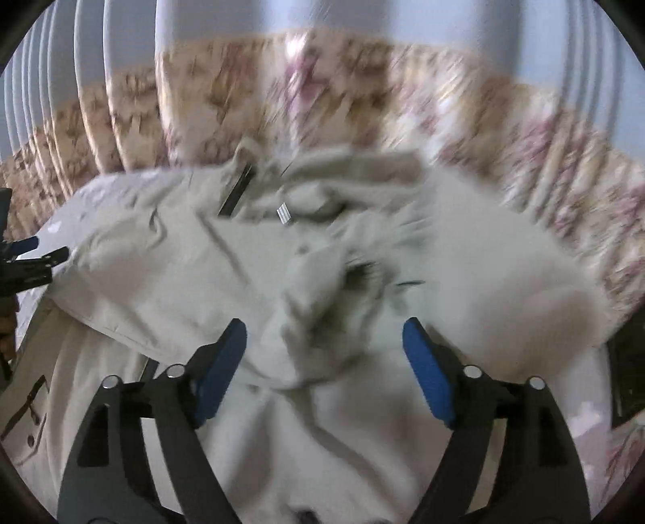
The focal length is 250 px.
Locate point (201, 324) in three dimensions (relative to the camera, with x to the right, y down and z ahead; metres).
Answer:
(-0.084, 0.046, 0.153)

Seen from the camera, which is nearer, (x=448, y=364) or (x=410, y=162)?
(x=448, y=364)

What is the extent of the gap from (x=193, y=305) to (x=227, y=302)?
27 millimetres

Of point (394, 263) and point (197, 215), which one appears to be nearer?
point (394, 263)

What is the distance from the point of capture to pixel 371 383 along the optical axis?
0.153 metres

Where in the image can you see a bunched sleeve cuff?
(323,290)

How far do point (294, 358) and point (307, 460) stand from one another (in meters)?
0.068

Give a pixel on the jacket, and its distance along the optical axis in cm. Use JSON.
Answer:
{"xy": [182, 278], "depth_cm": 18.6}

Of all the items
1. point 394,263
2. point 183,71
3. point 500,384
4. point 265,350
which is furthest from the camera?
point 183,71

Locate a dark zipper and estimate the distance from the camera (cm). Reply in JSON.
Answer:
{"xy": [238, 190], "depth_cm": 26.8}

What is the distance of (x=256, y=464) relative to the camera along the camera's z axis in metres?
0.107

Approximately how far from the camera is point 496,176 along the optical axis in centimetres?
41.9

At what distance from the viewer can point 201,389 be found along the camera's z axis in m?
0.066

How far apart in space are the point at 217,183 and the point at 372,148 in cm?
34.0

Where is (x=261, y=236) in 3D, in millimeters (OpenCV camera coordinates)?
(-56, -20, 224)

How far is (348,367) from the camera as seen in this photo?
16.1 cm

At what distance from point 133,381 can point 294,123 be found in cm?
43.2

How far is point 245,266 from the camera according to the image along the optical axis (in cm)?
19.7

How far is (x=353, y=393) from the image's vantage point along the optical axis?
149mm

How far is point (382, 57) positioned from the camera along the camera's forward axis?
1.100 feet
